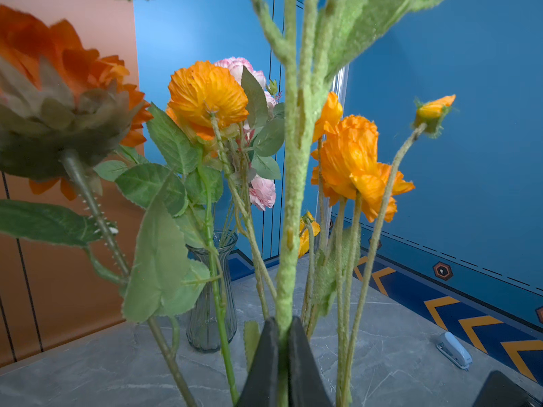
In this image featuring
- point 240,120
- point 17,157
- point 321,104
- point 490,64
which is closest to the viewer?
point 321,104

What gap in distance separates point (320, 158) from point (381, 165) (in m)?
0.041

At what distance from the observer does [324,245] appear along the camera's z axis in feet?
0.547

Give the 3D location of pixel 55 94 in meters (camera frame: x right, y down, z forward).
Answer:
(-0.095, -0.045, 0.106)

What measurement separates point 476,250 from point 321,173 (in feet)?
1.982

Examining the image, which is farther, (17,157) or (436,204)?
(436,204)

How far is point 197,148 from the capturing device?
20.1 cm

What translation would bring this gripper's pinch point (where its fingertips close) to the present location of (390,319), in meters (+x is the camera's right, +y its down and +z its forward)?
(0.300, 0.229, 0.475)

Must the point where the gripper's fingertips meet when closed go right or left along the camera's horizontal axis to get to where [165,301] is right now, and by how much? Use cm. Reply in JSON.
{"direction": "left", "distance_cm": 6.6}

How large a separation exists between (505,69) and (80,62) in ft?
2.331

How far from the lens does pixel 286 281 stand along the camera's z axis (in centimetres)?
8.5

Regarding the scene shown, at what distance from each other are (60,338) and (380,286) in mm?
840

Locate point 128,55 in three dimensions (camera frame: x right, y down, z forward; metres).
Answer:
(-0.275, -0.269, 0.454)

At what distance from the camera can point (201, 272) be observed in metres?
0.164

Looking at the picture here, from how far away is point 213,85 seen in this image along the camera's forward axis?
0.176 metres

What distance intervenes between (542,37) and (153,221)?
72.2cm

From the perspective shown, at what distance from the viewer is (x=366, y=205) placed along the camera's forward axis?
14.2cm

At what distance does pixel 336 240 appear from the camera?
0.521 ft

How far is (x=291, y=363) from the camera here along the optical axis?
0.071 metres

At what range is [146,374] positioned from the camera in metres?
0.428

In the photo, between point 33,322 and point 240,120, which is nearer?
point 240,120

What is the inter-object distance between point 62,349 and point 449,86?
1.003m

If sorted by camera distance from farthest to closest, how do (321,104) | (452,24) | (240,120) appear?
(452,24)
(240,120)
(321,104)

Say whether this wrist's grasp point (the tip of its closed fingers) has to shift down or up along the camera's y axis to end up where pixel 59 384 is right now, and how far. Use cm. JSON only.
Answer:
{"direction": "down", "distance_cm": 23.6}

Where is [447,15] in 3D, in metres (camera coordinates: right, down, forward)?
(0.428, -0.429, 0.521)

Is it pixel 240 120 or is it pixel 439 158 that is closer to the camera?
pixel 240 120

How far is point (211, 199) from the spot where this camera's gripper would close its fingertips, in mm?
127
